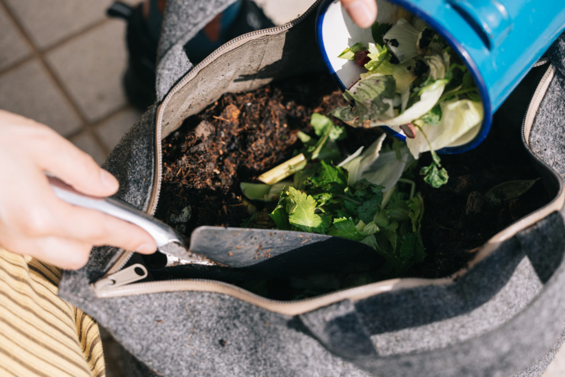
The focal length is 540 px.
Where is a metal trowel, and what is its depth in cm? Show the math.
Location: (235, 242)
Endpoints: (54, 192), (378, 262)
Apparent size = sqrt((378 - 54)^2 + (262 - 192)^2) = 331 px
Real size ≈ 22.0 cm
Distance from the camera = focal length * real size / apparent size = 540 * 22.0 / 331 = 35.9 cm
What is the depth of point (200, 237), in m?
0.336
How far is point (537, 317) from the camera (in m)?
0.296
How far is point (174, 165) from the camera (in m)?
0.415
